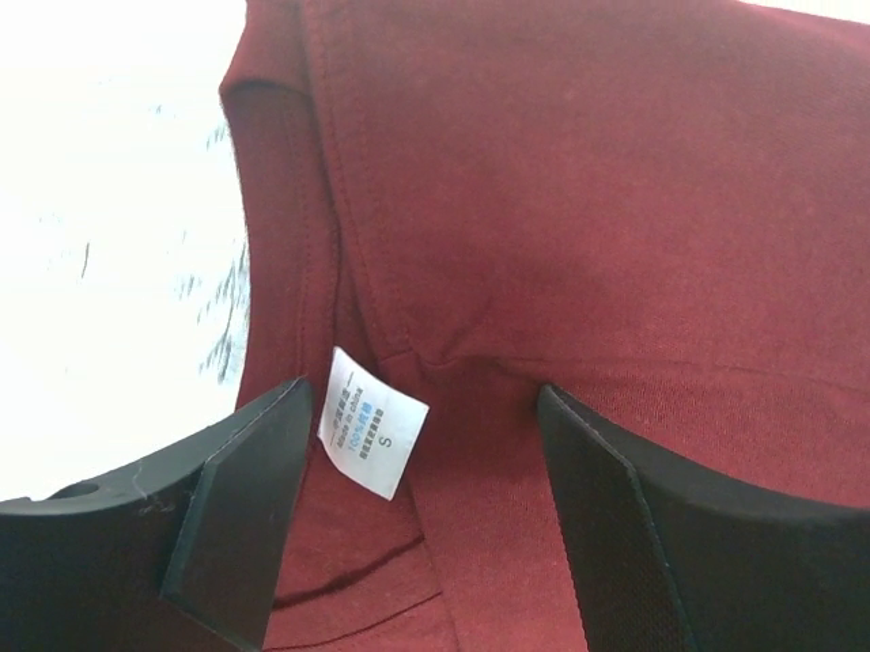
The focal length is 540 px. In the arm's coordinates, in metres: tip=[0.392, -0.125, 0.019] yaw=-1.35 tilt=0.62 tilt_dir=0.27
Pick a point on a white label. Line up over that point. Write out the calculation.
White label: at (370, 421)
Spot straight below the gripper: (419, 395)
Error right in the picture ~ -0.013 m
Error up in the picture ~ -0.006 m
Picture right, in the arm's axes = (cos(yaw), sin(yaw)) = (cos(-1.35), sin(-1.35)) = (0.219, -0.976)
Picture up, in the arm's axes = (-sin(yaw), cos(yaw)) = (0.976, 0.219)
Move = error right * picture right + error up * picture up = -0.013 * (0.219, -0.976) + (-0.006) * (0.976, 0.219) = (-0.009, 0.011) m
Goal = tip + move = (0.392, -0.125) + (-0.009, 0.011) = (0.383, -0.114) m
Distance to move = sqrt((-0.009)**2 + 0.011**2) = 0.014 m
Lined up already (within 0.02 m)? 0.014 < 0.02, so yes
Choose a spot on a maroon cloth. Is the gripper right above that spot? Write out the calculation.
Maroon cloth: at (600, 197)
Spot straight below the gripper: (419, 395)
Error right in the picture ~ 0.046 m
Error up in the picture ~ 0.054 m
Picture right, in the arm's axes = (cos(yaw), sin(yaw)) = (cos(-1.35), sin(-1.35)) = (0.219, -0.976)
Picture up, in the arm's axes = (-sin(yaw), cos(yaw)) = (0.976, 0.219)
Move = error right * picture right + error up * picture up = 0.046 * (0.219, -0.976) + 0.054 * (0.976, 0.219) = (0.063, -0.033) m
Goal = tip + move = (0.392, -0.125) + (0.063, -0.033) = (0.455, -0.158) m
Distance to move = sqrt(0.063**2 + (-0.033)**2) = 0.071 m
Lined up (within 0.02 m)? 0.071 >= 0.02, so no
